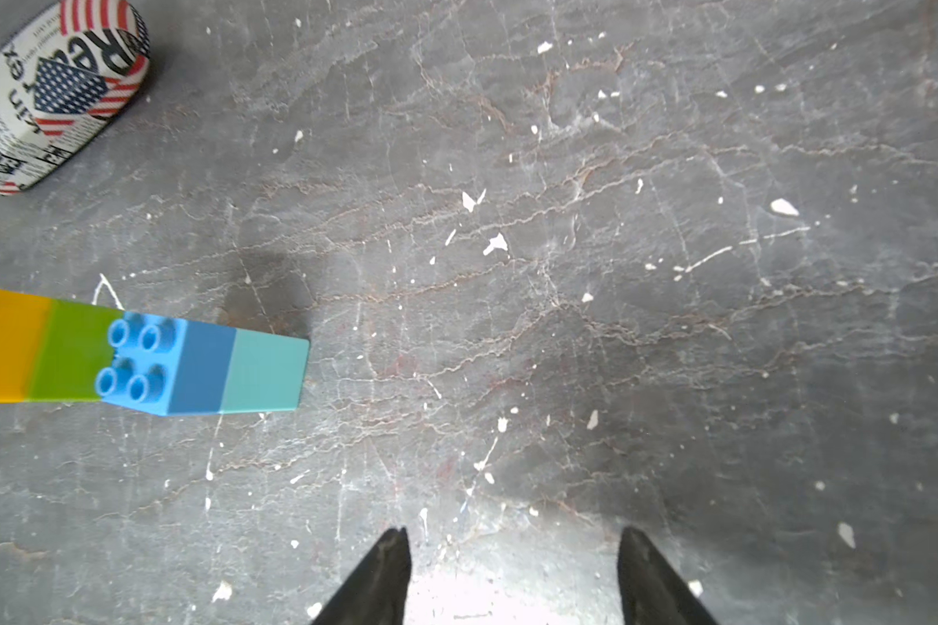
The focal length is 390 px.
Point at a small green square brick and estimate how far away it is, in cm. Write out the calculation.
Position in the image: (269, 358)
Endpoints: (228, 370), (302, 382)
Apparent size = sqrt((302 - 228)^2 + (382 - 370)^2) = 75 px
True size ≈ 3.2 cm
Depth = focal length * true size / apparent size = 390 * 3.2 / 75 = 16.6 cm
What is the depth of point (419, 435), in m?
0.167
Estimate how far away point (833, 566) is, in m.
0.124
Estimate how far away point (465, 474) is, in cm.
15.9
